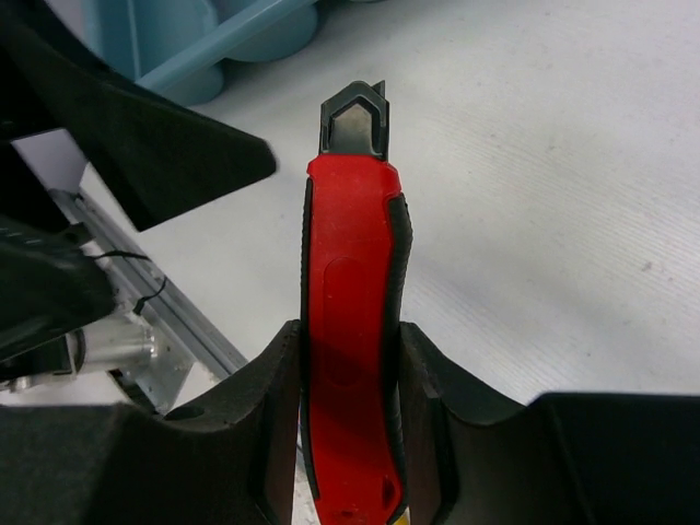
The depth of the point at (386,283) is 12.8 centimetres.
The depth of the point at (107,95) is 16.1 centimetres.
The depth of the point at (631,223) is 27.7 centimetres.
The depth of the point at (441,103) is 34.3 centimetres.
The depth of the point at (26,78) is 16.3 centimetres.
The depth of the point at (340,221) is 12.5 centimetres.
